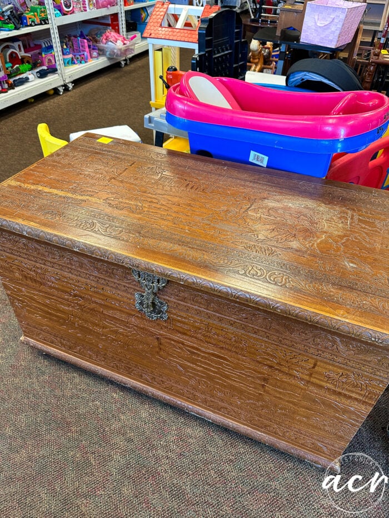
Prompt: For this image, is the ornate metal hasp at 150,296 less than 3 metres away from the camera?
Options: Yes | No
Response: Yes

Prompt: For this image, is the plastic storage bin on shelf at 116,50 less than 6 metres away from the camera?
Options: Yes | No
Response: Yes

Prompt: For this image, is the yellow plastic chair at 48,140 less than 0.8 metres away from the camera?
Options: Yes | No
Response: No

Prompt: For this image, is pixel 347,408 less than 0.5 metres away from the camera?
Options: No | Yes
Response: No

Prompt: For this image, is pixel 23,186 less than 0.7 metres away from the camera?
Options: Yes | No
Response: No

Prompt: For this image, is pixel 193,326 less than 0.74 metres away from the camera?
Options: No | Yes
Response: No

